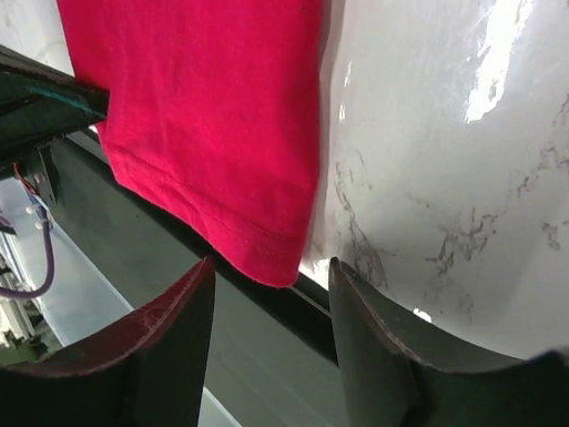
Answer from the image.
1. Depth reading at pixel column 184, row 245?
about 23.3 cm
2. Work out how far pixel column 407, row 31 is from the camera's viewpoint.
about 9.9 cm
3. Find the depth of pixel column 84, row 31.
about 20.1 cm
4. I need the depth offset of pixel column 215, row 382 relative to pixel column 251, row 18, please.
about 15.1 cm
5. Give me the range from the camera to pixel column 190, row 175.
about 17.4 cm
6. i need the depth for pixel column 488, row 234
about 10.5 cm
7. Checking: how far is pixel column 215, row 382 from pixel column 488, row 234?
about 21.9 cm
